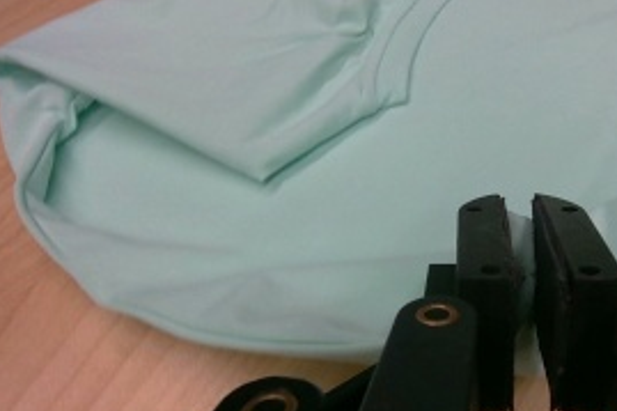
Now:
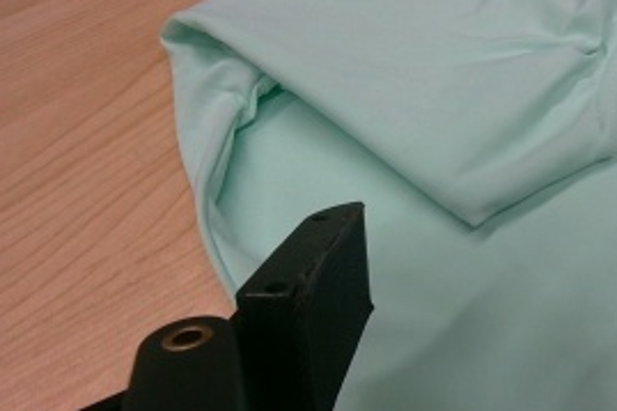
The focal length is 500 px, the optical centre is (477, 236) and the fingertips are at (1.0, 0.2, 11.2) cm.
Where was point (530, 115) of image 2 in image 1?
[305, 91]
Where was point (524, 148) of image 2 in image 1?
[299, 117]
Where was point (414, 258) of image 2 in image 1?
[213, 212]
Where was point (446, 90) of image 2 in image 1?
[235, 82]
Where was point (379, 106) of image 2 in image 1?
[181, 103]
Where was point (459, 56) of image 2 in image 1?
[247, 54]
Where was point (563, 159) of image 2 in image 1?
[328, 121]
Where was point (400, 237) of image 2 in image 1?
[202, 199]
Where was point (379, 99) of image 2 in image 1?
[181, 98]
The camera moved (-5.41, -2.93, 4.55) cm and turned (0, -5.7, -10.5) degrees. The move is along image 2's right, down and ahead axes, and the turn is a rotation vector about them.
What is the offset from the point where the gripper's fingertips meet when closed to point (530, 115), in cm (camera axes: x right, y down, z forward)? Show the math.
Same point in image 1: (305, 91)
Lens distortion: small
Without the rotation = (305, 91) rotated by (0, 5.7, 10.5) degrees = (387, 71)
Shift in x = 387 - 530 = -143 px
Pixels from centre = 387 - 477 = -90 px
Depth = (focal length × move right - pixels from centre × move ahead) / shift = (500 × (-5.41) - (-90) × 4.55) / (-143) = (-2705 - (-409.5)) / (-143) = -2295.5 / (-143) = 16.1 cm
Right of the camera = (x - centre x) × depth / focal length = (530 - 477) × 16.1 / 500 = 1.7 cm
Down from the camera = (y - centre y) × depth / focal length = (115 - 236) × 16.1 / 500 = -3.9 cm
Offset = (right, down, depth) - fingertips = (1.7, -3.9, 16.1) - (1.0, 0.2, 11.2) = (0.7, -4.1, 4.9) cm
Between the fingers? no
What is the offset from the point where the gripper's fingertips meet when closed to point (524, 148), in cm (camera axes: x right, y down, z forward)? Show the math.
Same point in image 1: (299, 117)
Lens distortion: small
Without the rotation = (299, 117) rotated by (0, 5.7, 10.5) degrees = (377, 95)
Shift in x = 377 - 524 = -147 px
Pixels from centre = 377 - 477 = -100 px
Depth = (focal length × move right - pixels from centre × move ahead) / shift = (500 × (-5.41) - (-100) × 4.55) / (-147) = (-2705 - (-455)) / (-147) = -2250 / (-147) = 15.3 cm
Right of the camera = (x - centre x) × depth / focal length = (524 - 477) × 15.3 / 500 = 1.4 cm
Down from the camera = (y - centre y) × depth / focal length = (148 - 236) × 15.3 / 500 = -2.7 cm
Offset = (right, down, depth) - fingertips = (1.4, -2.7, 15.3) - (1.0, 0.2, 11.2) = (0.4, -2.9, 4.1) cm
Between the fingers? no
